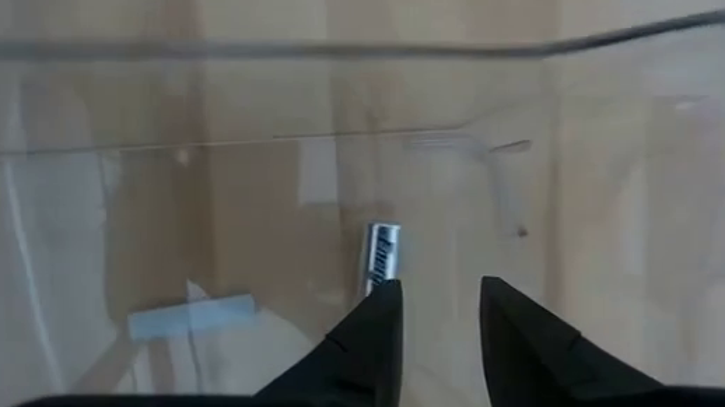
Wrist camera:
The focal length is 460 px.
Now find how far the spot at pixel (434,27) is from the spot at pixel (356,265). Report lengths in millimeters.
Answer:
92 millimeters.
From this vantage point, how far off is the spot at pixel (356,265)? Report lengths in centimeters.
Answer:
16.6 centimeters.
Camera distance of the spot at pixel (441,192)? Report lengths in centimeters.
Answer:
17.2 centimeters.
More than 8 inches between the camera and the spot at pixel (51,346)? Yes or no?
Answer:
No.
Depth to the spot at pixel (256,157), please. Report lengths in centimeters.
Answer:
15.6 centimeters.
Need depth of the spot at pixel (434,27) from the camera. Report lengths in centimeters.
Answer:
16.8 centimeters.
